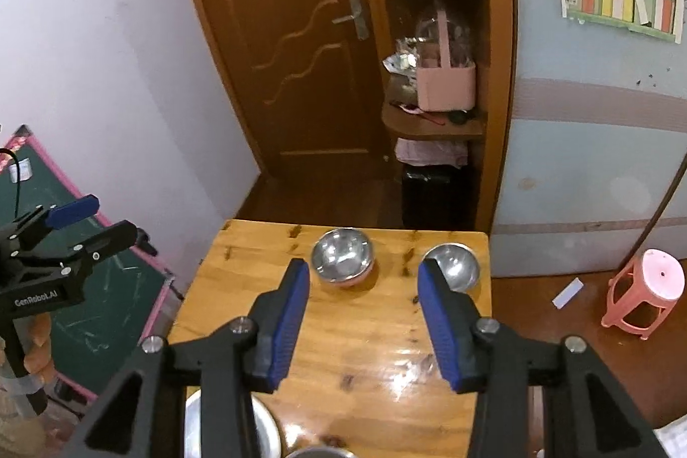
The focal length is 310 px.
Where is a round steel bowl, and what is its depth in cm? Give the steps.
Position in the image: (341, 255)
Edges: (310, 256), (375, 256)
Apparent span = 375 - 310 = 65 px
Actual span ≈ 12.7 cm
Distance = focal length · actual span / apparent span = 310 · 12.7 / 65 = 60.6 cm
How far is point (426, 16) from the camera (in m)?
0.77
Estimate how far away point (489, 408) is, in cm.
4.9
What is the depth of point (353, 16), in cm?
116.8
